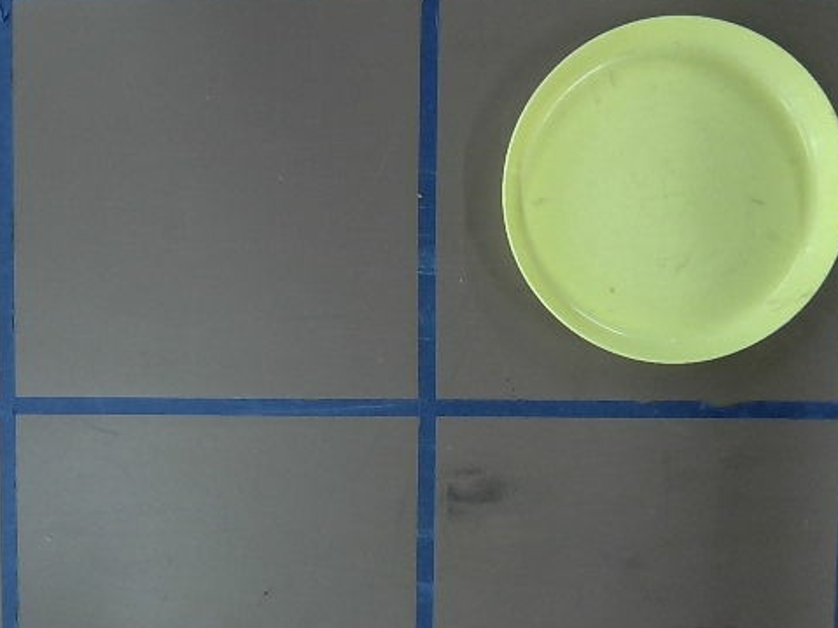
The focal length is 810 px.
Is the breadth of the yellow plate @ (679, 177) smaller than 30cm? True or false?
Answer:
true
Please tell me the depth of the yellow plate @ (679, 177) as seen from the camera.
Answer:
about 44.8cm
